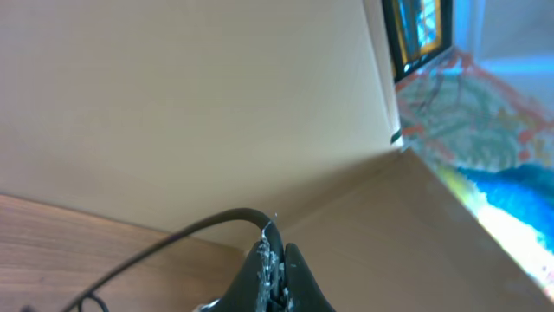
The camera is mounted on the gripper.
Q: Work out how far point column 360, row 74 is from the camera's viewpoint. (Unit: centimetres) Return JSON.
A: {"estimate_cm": 63.4}
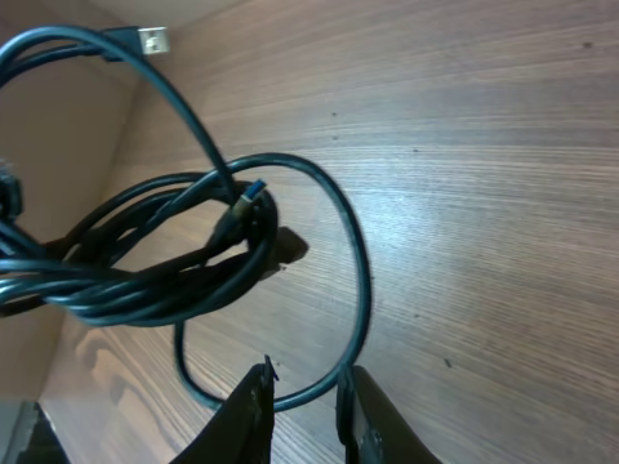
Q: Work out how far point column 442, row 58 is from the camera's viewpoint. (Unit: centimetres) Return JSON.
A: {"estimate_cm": 37.3}
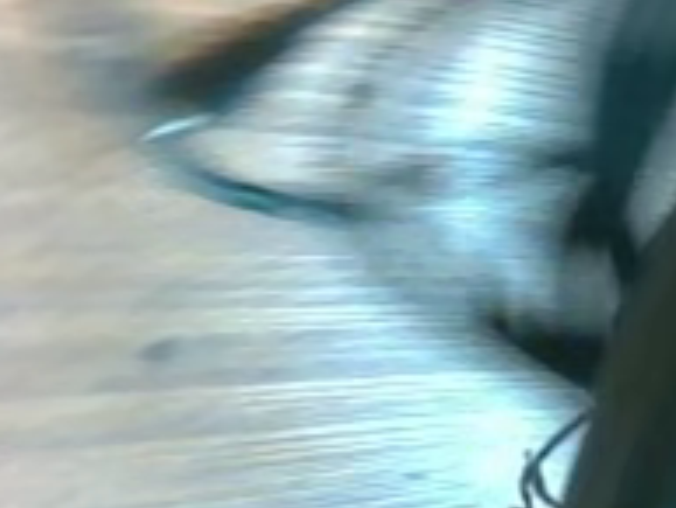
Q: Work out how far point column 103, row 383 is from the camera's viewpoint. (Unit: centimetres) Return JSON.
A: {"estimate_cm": 28.4}
